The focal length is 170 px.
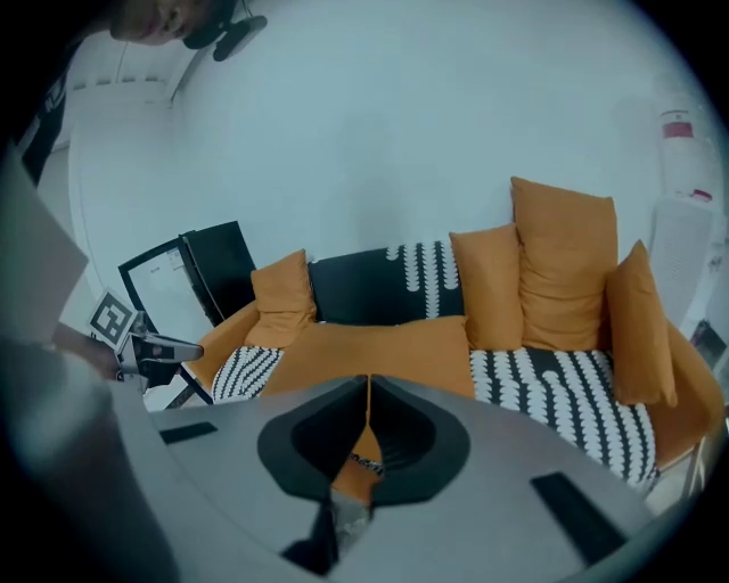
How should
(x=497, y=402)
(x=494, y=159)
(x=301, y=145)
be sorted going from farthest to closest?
(x=301, y=145) → (x=494, y=159) → (x=497, y=402)

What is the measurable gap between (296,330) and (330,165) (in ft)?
2.222

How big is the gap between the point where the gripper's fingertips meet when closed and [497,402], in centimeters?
38.5

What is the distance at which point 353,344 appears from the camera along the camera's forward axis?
39.6cm

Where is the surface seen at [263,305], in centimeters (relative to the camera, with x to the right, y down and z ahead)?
(-52.6, 6.5, 79.5)

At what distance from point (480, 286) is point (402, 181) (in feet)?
1.369

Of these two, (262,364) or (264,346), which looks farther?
(264,346)

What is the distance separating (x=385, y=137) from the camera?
1.506ft

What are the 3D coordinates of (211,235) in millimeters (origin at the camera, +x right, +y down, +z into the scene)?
(-889, -330, 754)

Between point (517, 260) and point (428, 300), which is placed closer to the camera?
point (517, 260)

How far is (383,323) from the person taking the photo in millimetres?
680

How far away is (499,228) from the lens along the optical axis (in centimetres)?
39.8

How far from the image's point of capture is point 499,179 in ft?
1.316

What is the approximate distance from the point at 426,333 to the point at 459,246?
27.4 centimetres

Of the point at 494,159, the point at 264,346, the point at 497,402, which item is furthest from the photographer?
the point at 264,346

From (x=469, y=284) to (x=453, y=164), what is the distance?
38.1cm

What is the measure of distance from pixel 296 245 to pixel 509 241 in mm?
863

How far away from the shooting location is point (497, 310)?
15.45 inches

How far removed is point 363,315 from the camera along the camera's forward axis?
2.314ft

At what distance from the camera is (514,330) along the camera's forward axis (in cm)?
37.9

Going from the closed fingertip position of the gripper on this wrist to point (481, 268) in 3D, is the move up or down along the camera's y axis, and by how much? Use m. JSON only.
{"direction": "up", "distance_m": 0.120}

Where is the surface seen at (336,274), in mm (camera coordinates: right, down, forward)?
(-131, -76, 723)

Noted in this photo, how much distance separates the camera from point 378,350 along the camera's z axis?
0.362 meters

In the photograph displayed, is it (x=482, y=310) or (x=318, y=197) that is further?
(x=318, y=197)

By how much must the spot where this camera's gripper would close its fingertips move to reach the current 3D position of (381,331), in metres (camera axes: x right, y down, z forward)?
(0.040, 0.042, 0.305)

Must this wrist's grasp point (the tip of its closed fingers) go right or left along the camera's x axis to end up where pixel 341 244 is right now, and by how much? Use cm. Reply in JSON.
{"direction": "left", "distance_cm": 10.6}

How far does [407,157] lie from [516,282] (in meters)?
0.509
